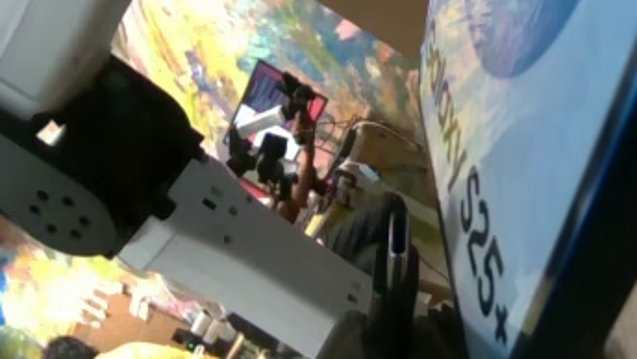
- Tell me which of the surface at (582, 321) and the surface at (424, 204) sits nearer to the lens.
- The surface at (582, 321).
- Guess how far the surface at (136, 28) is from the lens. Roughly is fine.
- 280 centimeters.
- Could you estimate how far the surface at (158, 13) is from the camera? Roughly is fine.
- 274 centimeters.
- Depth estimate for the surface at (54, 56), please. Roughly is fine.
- 29 centimeters.
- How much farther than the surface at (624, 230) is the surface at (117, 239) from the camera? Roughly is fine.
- 29 centimeters.
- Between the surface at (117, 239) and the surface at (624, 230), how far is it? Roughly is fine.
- 32 centimeters.
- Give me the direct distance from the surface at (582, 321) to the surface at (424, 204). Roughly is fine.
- 262 centimeters.
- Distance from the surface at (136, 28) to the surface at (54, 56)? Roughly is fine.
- 268 centimeters.
